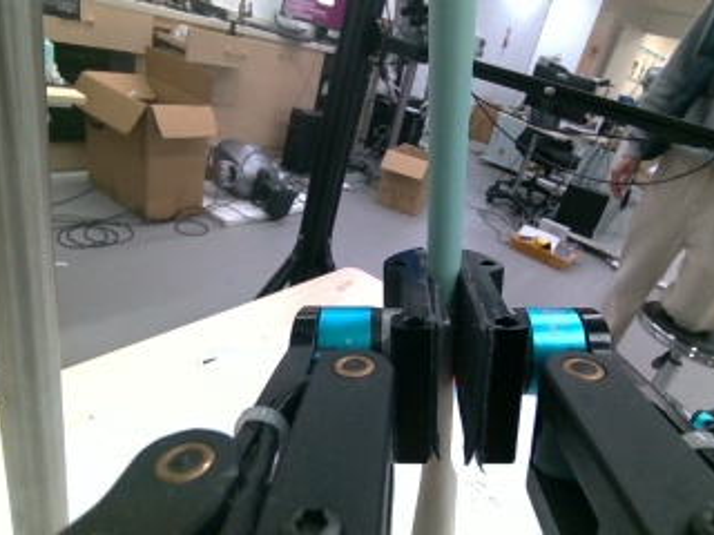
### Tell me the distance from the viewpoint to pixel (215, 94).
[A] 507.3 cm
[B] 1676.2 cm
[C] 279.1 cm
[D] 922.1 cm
C

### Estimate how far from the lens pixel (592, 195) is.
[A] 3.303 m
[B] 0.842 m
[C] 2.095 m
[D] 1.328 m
A

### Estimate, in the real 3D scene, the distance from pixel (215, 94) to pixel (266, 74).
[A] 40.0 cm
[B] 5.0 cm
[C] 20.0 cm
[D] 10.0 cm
A

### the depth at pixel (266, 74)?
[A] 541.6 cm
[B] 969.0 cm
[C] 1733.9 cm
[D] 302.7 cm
D

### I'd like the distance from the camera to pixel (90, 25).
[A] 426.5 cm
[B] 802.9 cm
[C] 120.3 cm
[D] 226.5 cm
D

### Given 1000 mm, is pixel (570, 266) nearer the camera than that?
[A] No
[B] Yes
A

